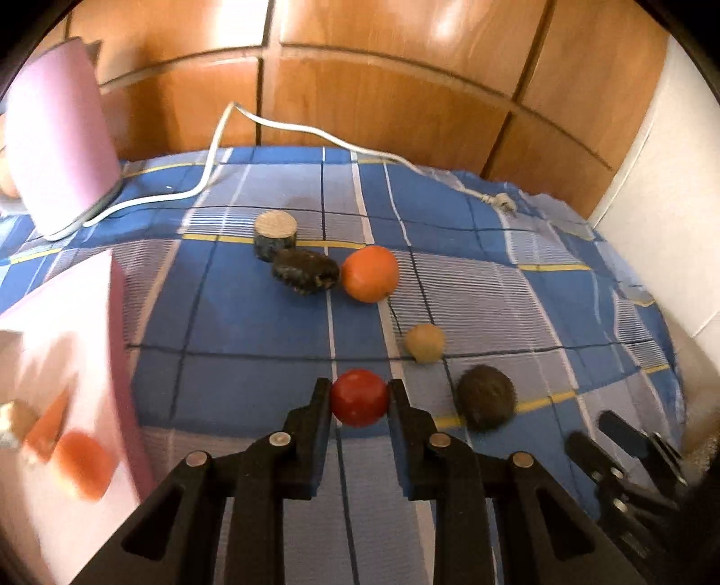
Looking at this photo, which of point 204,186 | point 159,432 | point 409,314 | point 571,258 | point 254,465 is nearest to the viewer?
point 254,465

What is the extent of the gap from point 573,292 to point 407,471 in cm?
33.0

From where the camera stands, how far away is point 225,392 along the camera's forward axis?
0.457 ft

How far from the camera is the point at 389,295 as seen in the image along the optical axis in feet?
0.69

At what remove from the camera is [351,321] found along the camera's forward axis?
189mm

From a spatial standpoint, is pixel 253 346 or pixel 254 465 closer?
pixel 254 465

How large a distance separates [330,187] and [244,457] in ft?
0.94

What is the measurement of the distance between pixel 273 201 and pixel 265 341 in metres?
0.16

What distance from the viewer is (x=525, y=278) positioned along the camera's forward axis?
265mm

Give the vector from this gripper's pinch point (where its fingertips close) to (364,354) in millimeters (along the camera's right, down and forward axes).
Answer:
(5, -9, 44)

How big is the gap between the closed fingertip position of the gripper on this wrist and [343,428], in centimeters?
3.2

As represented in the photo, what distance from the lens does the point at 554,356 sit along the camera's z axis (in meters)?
0.21

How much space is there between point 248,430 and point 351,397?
6.9 centimetres

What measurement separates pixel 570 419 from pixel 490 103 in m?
0.45

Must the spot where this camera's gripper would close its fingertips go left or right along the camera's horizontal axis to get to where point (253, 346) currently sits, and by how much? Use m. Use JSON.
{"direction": "left", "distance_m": 0.064}

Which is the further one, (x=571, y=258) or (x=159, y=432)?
(x=571, y=258)

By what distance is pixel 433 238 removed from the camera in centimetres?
26.7

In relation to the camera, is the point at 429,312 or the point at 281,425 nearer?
the point at 281,425

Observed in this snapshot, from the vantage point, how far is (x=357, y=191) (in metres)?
0.29

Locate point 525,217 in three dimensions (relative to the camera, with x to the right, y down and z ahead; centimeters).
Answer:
(26.9, -15.5, 36.6)

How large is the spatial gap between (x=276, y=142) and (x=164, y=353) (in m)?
0.34

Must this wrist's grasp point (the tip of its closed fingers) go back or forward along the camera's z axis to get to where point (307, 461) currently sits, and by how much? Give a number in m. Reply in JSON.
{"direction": "back", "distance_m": 0.062}

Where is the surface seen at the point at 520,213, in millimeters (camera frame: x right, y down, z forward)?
(265, -163, 371)

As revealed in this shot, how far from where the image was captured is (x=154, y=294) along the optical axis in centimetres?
16.2

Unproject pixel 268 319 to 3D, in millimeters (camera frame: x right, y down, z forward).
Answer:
(-58, 4, 175)

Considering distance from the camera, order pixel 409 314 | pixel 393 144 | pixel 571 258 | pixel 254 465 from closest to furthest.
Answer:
pixel 254 465 → pixel 409 314 → pixel 571 258 → pixel 393 144

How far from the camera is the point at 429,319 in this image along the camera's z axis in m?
0.20
